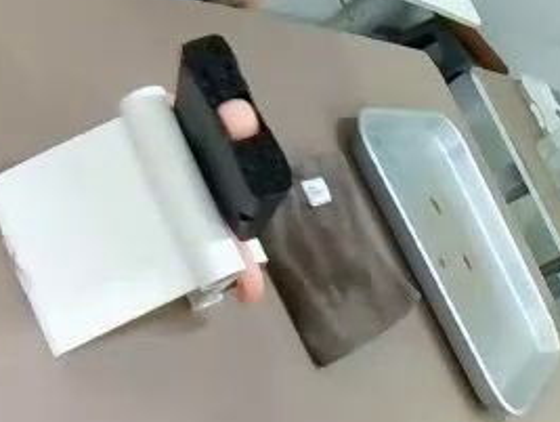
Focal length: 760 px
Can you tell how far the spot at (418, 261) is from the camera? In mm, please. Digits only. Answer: 729
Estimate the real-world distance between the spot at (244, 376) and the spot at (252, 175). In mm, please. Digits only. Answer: 198
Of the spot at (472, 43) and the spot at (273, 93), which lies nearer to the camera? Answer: spot at (273, 93)
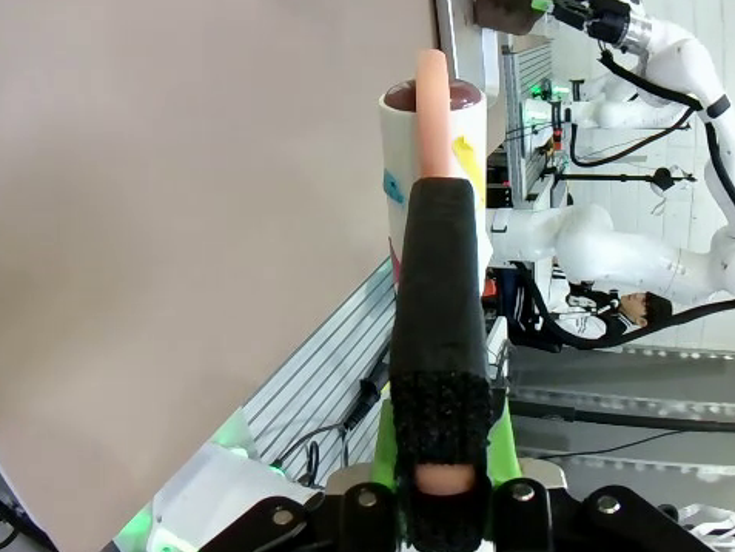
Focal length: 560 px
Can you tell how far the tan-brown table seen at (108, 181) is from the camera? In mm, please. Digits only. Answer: 328
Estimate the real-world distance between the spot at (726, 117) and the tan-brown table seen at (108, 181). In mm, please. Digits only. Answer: 944
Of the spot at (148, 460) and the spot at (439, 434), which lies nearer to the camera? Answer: spot at (439, 434)
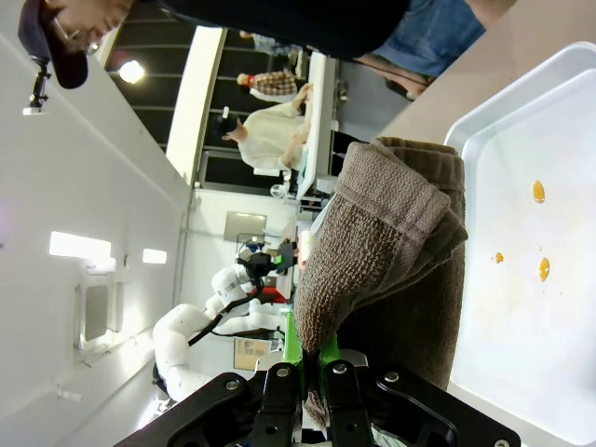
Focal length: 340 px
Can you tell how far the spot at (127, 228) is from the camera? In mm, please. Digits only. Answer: 3316
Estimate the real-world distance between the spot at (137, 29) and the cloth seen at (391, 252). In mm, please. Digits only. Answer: 6936
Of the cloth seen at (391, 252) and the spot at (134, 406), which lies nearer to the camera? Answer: cloth seen at (391, 252)
